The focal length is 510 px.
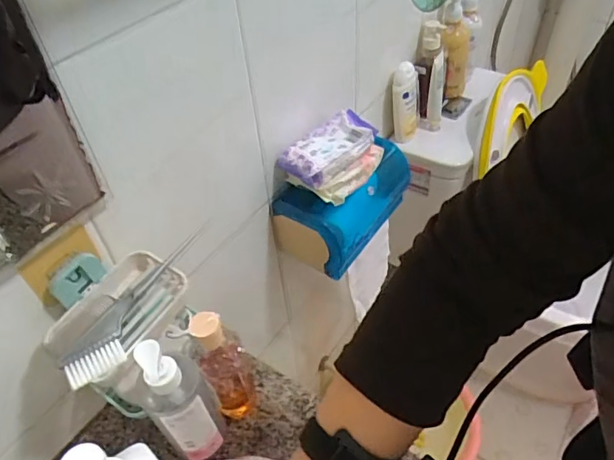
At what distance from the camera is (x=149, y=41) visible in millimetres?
560

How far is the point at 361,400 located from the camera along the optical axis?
349mm

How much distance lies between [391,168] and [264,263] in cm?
34.4

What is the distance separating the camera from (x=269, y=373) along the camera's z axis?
2.174 feet

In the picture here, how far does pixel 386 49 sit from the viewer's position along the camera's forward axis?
99.3cm

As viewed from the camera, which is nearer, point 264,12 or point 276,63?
point 264,12

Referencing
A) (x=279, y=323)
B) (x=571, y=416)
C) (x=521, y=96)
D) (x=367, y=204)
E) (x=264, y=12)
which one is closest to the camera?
(x=264, y=12)

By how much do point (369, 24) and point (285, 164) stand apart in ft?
1.145

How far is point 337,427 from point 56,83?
1.137 feet

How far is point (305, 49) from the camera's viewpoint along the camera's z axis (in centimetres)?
87.0

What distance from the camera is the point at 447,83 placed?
106.5 cm

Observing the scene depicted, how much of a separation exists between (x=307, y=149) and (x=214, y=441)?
39.9cm

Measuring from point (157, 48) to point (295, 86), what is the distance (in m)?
0.420

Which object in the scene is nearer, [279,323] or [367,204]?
[367,204]

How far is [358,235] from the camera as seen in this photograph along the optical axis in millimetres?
822

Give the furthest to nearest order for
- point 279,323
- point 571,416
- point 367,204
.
point 571,416 → point 279,323 → point 367,204

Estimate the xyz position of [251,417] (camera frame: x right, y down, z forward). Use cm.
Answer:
(-6.7, 22.8, 62.6)

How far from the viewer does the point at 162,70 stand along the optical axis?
0.617 metres

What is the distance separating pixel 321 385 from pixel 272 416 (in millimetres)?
723

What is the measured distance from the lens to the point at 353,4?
31.19 inches

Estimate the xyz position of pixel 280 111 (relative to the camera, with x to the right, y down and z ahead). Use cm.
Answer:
(-5.2, -23.5, 101.0)

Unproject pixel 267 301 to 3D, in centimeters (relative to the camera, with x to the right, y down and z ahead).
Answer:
(-8.7, 16.1, 115.0)

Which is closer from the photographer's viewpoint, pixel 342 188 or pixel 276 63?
pixel 342 188
